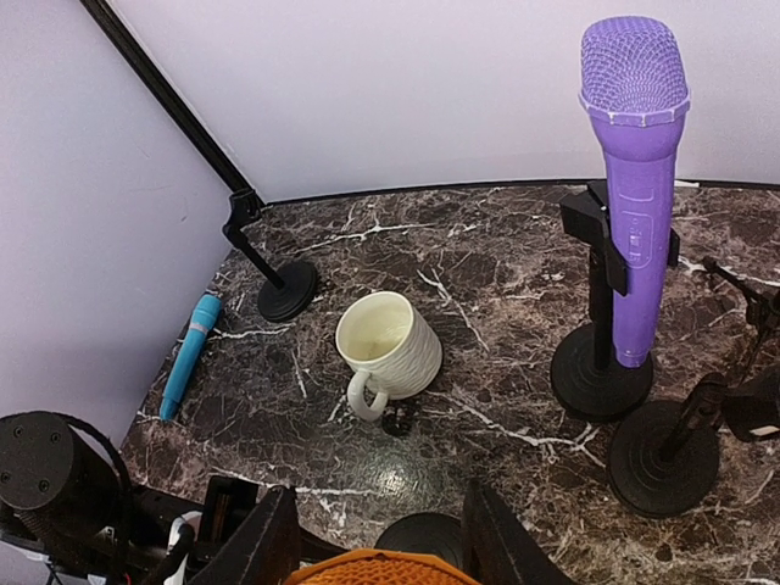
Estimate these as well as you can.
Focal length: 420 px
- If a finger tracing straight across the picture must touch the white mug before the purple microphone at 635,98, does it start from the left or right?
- left
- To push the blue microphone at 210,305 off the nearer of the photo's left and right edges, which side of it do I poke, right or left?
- right
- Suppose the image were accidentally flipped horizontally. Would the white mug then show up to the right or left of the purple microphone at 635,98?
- right
